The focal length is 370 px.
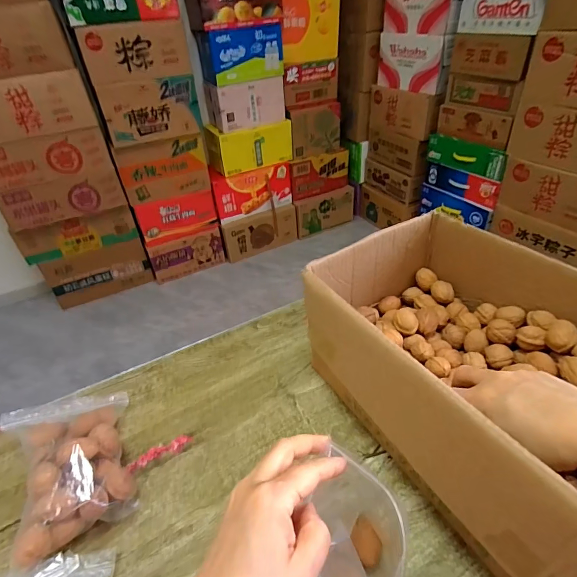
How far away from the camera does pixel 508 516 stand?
0.933 ft

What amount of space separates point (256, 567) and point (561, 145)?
4.893 feet

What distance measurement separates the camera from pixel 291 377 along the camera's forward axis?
56.6cm

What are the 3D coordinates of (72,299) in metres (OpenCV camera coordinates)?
(-1.011, 0.054, 1.755)

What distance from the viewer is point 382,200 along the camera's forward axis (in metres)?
2.00

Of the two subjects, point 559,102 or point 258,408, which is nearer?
point 258,408

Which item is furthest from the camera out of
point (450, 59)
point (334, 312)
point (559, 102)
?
point (450, 59)

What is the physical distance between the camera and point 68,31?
4.264 ft

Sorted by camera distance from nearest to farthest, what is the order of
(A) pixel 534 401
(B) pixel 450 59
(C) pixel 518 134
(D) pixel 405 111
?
(A) pixel 534 401, (C) pixel 518 134, (B) pixel 450 59, (D) pixel 405 111

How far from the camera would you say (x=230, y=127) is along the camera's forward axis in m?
1.71

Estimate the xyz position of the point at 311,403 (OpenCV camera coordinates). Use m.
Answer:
(0.033, 0.162, 0.526)

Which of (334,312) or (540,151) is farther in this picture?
(540,151)

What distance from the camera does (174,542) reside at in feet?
1.32

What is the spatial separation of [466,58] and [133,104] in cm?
128.3

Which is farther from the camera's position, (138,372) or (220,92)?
(220,92)

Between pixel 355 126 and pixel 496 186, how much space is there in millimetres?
800

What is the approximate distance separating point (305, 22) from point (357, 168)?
28.67 inches

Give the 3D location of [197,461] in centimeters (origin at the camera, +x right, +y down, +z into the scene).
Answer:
(-11.5, 21.8, 47.3)

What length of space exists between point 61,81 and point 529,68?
5.169 ft

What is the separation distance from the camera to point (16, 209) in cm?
143.5

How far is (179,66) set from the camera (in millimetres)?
1455

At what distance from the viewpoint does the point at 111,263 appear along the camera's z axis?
5.734 feet

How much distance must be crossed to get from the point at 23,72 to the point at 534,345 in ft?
5.25
